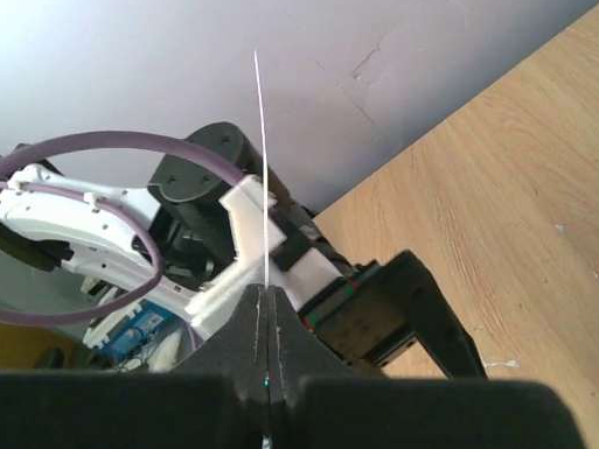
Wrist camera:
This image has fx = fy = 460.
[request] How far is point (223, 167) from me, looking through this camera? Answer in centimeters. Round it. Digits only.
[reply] 23
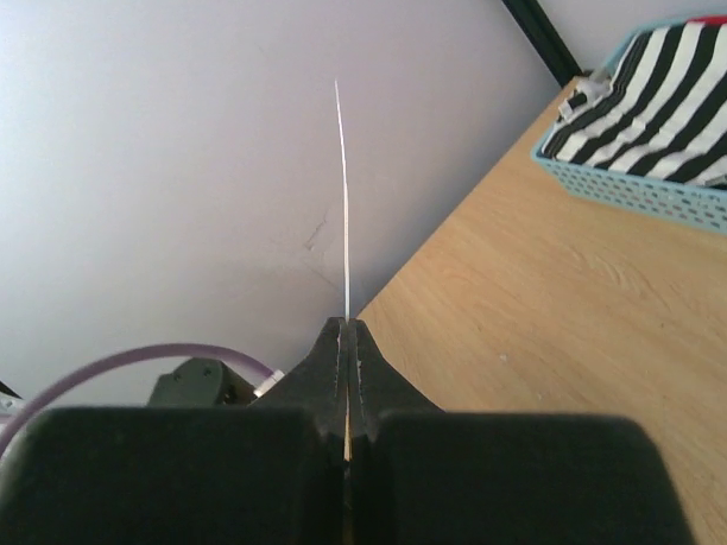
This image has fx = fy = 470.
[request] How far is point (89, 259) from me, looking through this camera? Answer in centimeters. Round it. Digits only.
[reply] 68
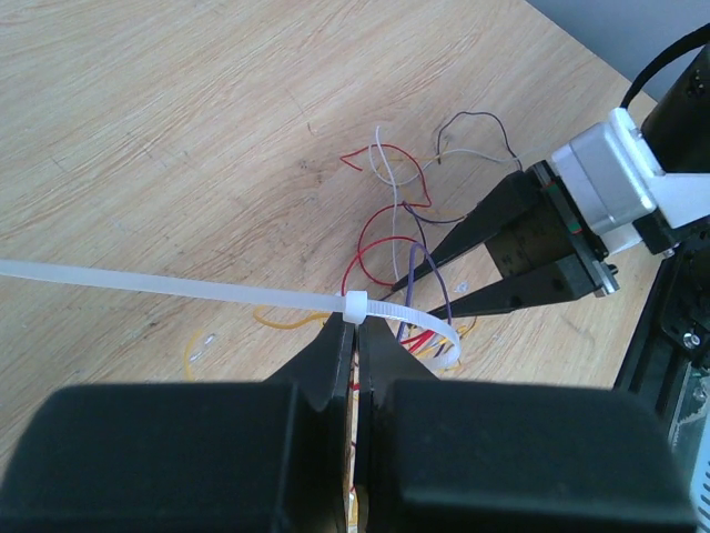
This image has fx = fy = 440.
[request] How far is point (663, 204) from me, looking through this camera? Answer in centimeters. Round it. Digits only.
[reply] 20
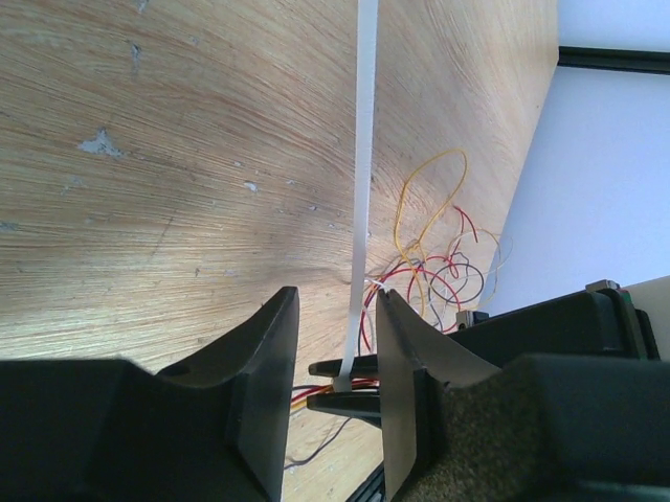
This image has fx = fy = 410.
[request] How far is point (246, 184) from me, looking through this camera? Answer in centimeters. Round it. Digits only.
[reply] 17
